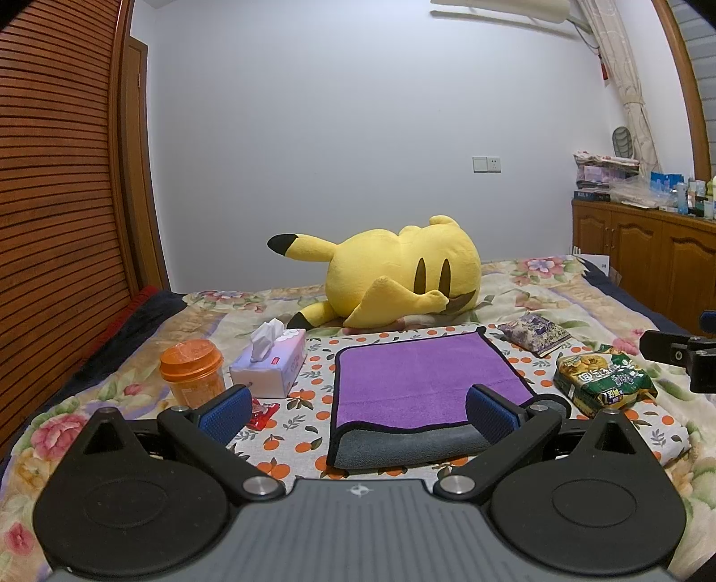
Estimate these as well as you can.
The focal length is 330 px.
> In this picture, how far from the camera is point x=503, y=464, in centimetres? A rough figure will do. Return JSON.
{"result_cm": 7}
> In this picture, how far from the camera is point x=467, y=100, in centimetres? A rough figure will do. Return JSON.
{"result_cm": 156}
> In this picture, how far from the camera is point x=470, y=180, in centimetres? A rough figure will do. Return JSON.
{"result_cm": 171}
> In this picture, how far from the camera is point x=517, y=224, in centimetres? A rough figure will do. Return JSON.
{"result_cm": 179}
> In this picture, how far from the camera is point x=501, y=306, in centimetres? A rough figure will do. Return JSON.
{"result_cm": 84}
> In this picture, how far from the camera is point x=400, y=154, in centimetres? A rough figure will do. Return JSON.
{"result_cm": 167}
> Tell me how far it is between point x=503, y=464 and point x=467, y=100. (in centimetres) A rough figure will do. Return JSON.
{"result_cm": 202}
> Tell me the distance from the viewpoint to point x=226, y=113. (in centimetres) A rough figure will do. Return JSON.
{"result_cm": 156}
